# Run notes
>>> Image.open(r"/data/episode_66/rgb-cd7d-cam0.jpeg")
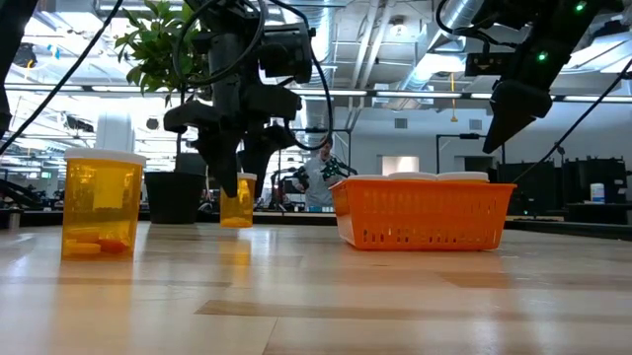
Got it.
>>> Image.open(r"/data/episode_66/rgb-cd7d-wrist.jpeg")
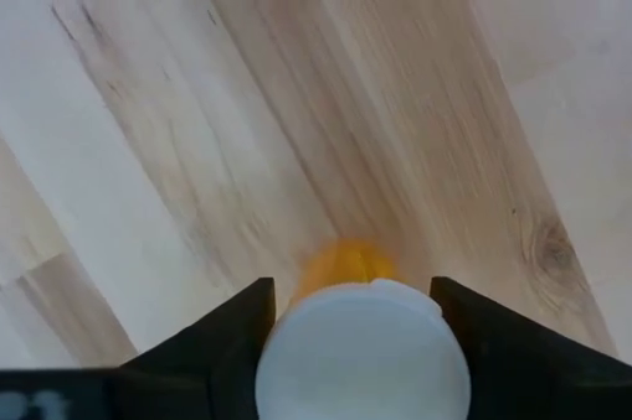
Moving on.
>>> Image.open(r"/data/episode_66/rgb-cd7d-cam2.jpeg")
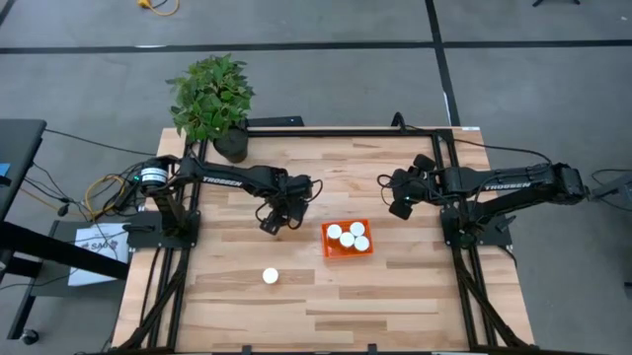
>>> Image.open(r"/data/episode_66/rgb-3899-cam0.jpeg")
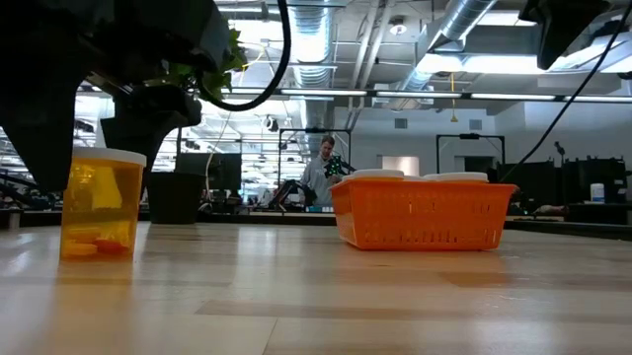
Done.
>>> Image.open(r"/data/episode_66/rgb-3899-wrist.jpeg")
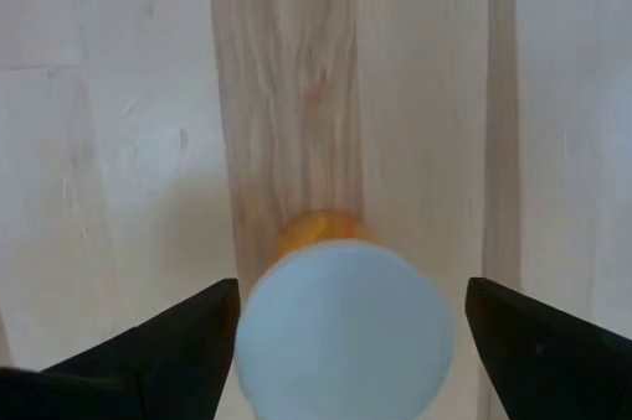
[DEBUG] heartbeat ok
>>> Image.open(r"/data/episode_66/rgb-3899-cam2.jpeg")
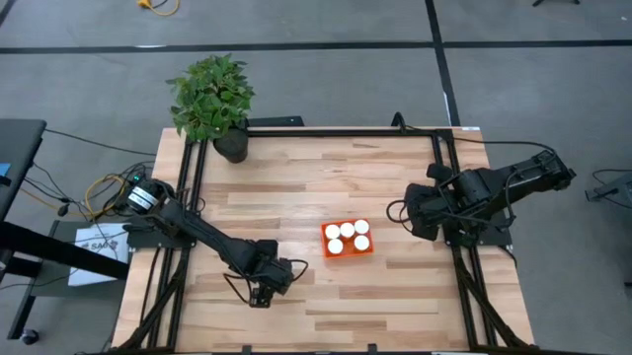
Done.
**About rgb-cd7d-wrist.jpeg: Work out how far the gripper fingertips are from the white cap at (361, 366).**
2.9 cm

